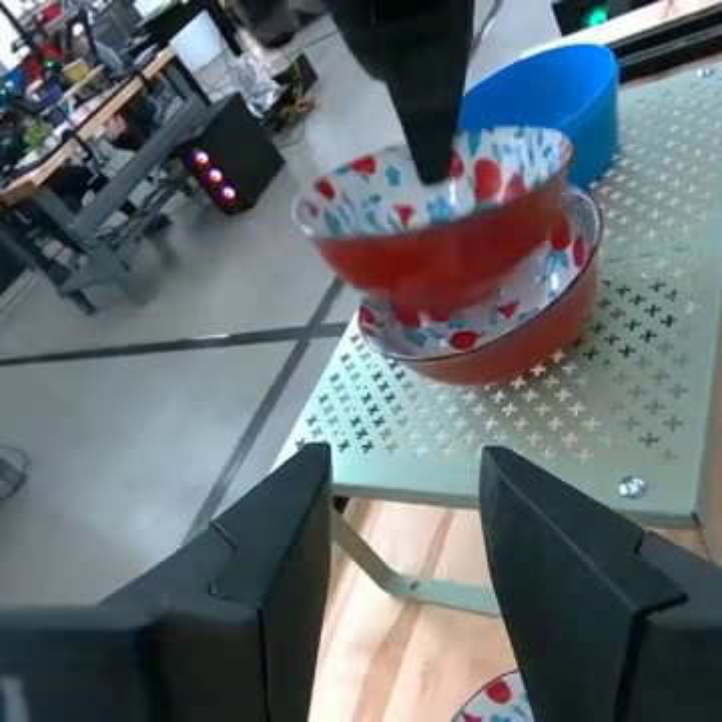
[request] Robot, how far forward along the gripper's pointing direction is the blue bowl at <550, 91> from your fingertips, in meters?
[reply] approx. 0.359 meters
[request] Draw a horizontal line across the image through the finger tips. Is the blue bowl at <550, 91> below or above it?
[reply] above
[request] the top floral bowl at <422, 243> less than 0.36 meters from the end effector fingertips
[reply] yes
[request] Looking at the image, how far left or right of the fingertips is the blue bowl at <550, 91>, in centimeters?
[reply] right by 11.4 centimeters
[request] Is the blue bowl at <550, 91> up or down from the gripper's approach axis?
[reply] up
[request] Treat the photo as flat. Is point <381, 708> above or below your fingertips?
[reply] below
